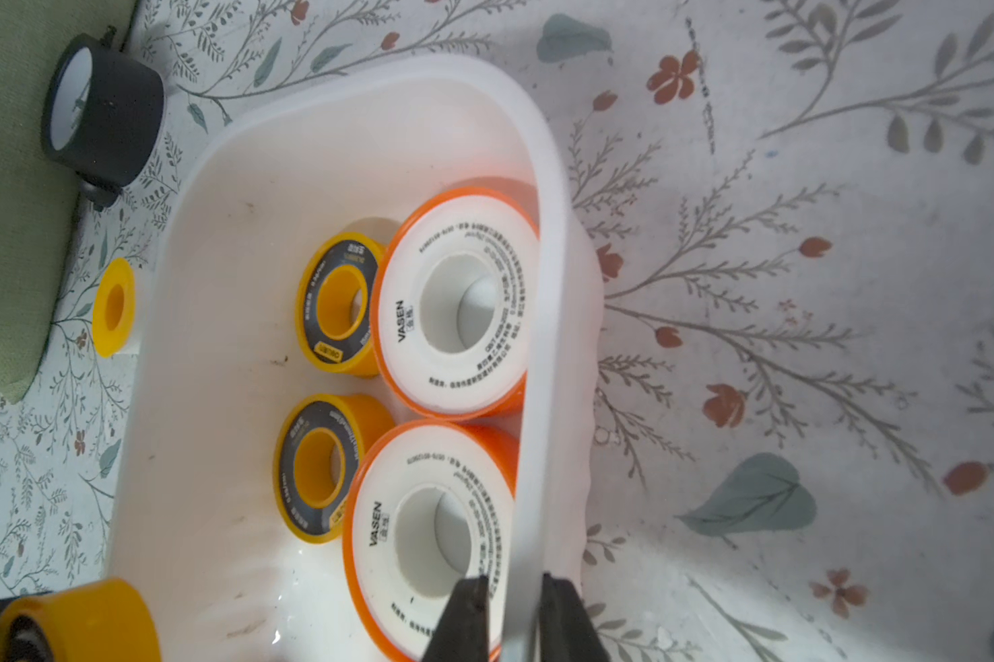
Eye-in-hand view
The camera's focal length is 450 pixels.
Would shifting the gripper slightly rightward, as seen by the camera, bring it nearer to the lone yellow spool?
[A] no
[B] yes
A

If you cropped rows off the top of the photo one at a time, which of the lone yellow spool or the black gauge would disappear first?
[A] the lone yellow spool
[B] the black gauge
B

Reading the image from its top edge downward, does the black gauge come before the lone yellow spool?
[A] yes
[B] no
A

